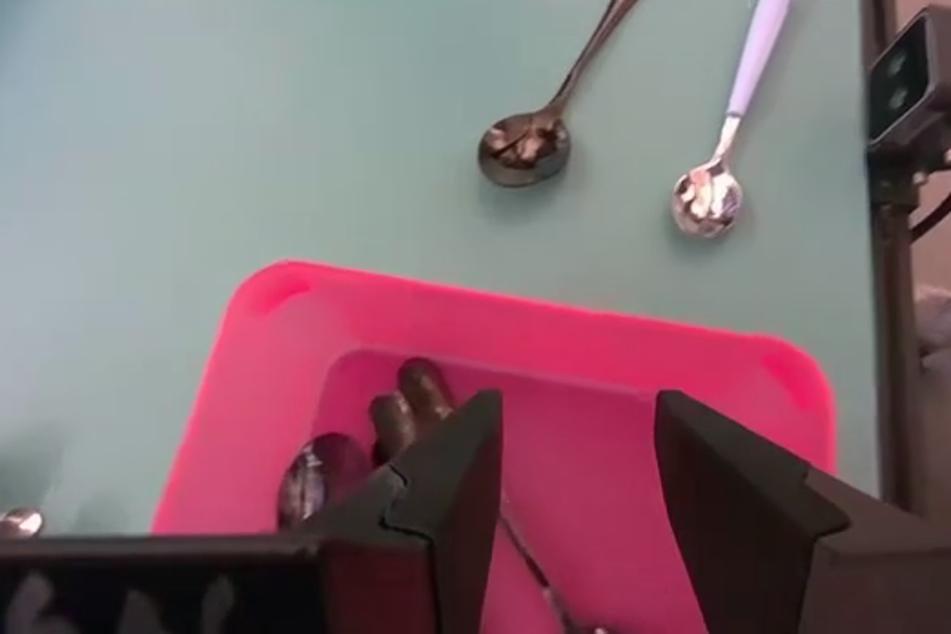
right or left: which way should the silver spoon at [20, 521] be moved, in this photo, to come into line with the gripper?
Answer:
right
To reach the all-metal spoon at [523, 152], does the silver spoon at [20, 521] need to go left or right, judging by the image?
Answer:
right
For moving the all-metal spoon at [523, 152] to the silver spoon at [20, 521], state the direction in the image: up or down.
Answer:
down
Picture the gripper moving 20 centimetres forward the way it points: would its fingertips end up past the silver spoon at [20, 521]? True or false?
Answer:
True
